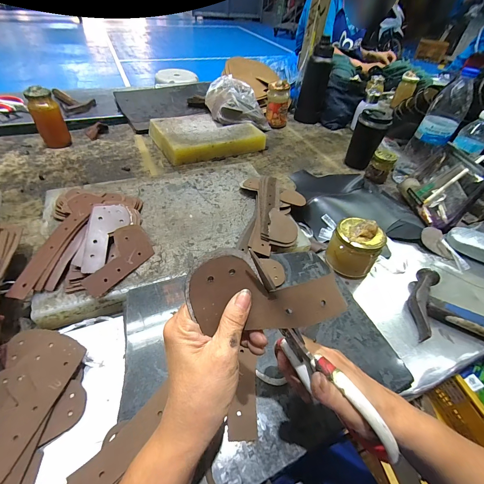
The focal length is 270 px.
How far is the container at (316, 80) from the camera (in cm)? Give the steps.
Edges: (326, 36), (305, 124)
Real size ≈ 32.1 cm
Apparent size = √((326 - 305)² + (124 - 36)²) = 90 px
Distance = focal length · real size / apparent size = 270 · 32.1 / 90 = 96.3 cm
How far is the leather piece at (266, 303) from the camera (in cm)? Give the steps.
Edges: (185, 296), (336, 281)
Real size ≈ 12.0 cm
Apparent size = √((336 - 185)² + (296 - 281)²) = 152 px
Distance = focal length · real size / apparent size = 270 · 12.0 / 152 = 21.3 cm
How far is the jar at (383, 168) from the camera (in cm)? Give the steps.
Edges: (389, 151), (373, 182)
Real size ≈ 9.7 cm
Apparent size = √((389 - 373)² + (182 - 151)²) = 35 px
Distance = focal length · real size / apparent size = 270 · 9.7 / 35 = 74.8 cm
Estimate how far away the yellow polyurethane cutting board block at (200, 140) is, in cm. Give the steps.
Edges: (156, 145), (264, 132)
Real size ≈ 33.4 cm
Apparent size = √((264 - 156)² + (145 - 132)²) = 109 px
Distance = focal length · real size / apparent size = 270 · 33.4 / 109 = 82.7 cm
